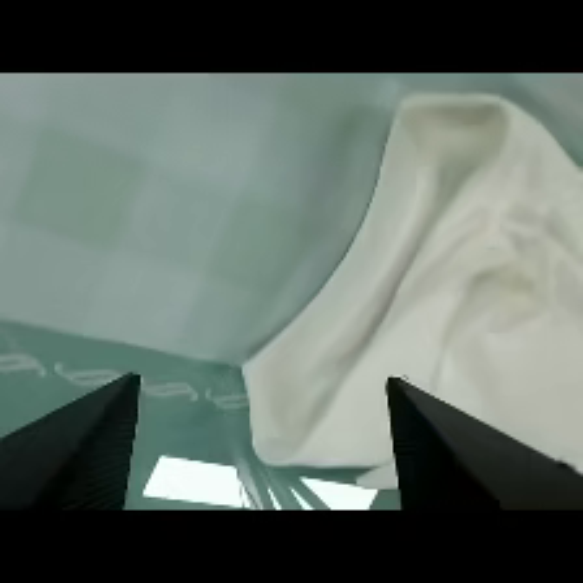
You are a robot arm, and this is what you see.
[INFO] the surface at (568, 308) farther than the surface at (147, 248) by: 4.7 inches
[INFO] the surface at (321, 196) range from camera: 11.0 inches
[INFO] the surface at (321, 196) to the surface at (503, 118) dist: 3.9 inches
